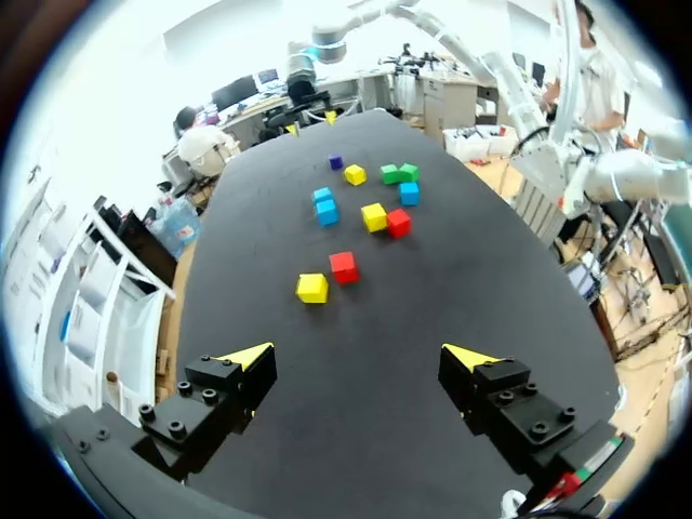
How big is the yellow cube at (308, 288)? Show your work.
Actual span ≈ 4.1 cm
Endpoints: (296, 288), (327, 288)
Span in pixels = 327 − 296 = 31 px
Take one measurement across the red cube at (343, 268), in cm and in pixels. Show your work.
Actual span ≈ 4.3 cm
Endpoints: (340, 253), (347, 283)
Span in pixels = √((347 − 340)² + (283 − 253)²) = 31 px
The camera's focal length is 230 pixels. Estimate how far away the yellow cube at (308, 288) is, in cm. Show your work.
Depth = focal length × actual span / span in pixels = 230 × 4.1 / 31 = 30.4 cm
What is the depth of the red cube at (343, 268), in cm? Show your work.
Depth = focal length × actual span / span in pixels = 230 × 4.3 / 31 = 31.9 cm
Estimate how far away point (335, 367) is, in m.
0.258
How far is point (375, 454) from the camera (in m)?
0.186
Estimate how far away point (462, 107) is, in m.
1.587
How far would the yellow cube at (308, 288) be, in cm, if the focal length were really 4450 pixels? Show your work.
Depth = focal length × actual span / span in pixels = 4450 × 4.1 / 31 = 588.5 cm
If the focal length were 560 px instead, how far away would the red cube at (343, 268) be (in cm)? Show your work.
Depth = focal length × actual span / span in pixels = 560 × 4.3 / 31 = 77.7 cm
